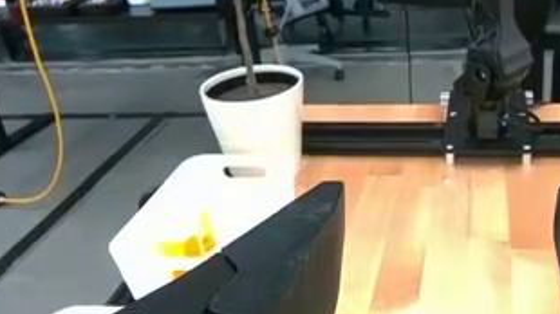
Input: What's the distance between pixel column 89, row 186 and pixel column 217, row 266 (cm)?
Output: ~273.0 cm.
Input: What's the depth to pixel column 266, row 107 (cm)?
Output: ~72.3 cm.
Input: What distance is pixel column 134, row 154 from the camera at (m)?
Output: ~2.918 m.
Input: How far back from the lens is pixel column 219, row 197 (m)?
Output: ~0.695 m.
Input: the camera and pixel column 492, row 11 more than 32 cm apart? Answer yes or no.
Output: Yes.
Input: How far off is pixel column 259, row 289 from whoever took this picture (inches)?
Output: ~2.7 in.
